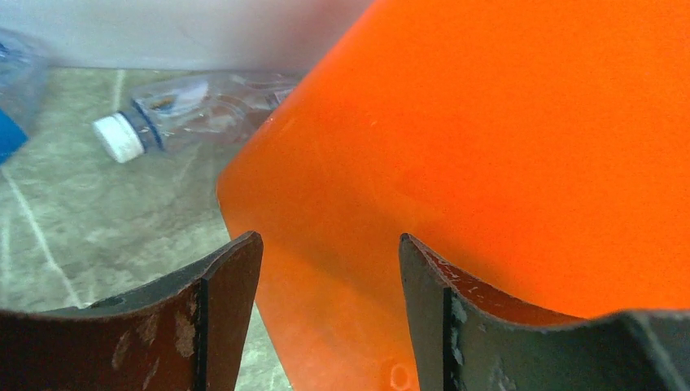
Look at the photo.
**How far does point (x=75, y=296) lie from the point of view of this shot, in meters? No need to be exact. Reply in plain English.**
I'd estimate 0.23 m.

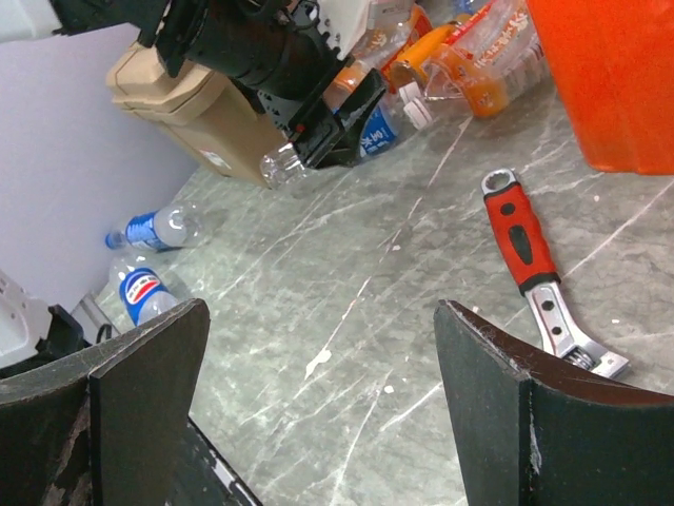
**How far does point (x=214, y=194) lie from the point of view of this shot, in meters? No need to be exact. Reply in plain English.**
I'd estimate 0.74 m.

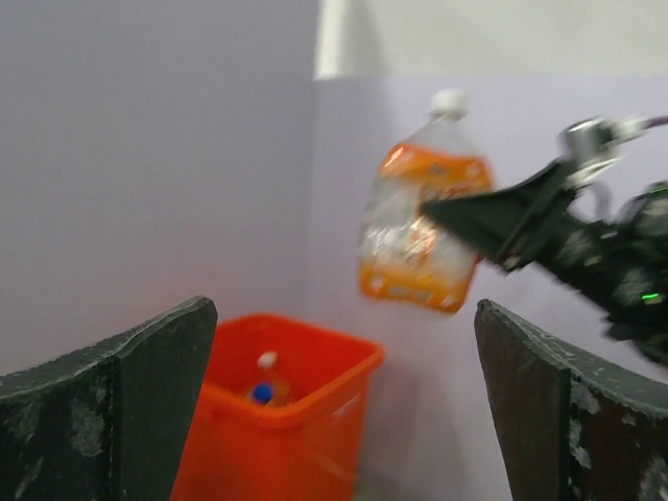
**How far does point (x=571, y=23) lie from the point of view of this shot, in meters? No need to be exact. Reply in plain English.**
I'd estimate 0.76 m.

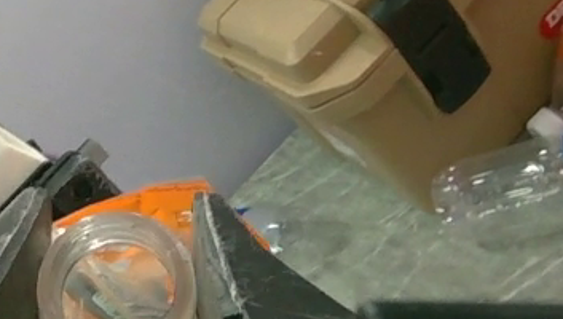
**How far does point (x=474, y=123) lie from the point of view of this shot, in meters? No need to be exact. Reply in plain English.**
I'd estimate 0.58 m.

